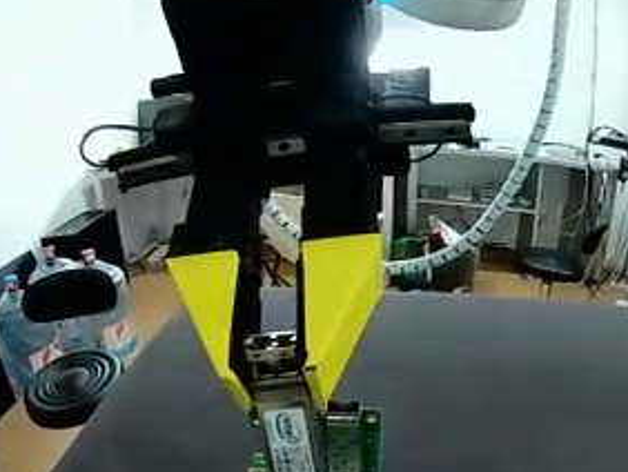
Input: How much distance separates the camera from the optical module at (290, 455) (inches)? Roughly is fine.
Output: Around 4in.
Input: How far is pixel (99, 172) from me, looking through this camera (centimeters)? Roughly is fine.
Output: It's about 268cm away.
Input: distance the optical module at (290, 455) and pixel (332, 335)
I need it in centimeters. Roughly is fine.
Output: About 4cm apart.
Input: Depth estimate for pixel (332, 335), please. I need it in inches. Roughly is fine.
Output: Approximately 4in.
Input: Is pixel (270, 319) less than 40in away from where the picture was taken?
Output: Yes
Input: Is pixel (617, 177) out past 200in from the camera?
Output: No
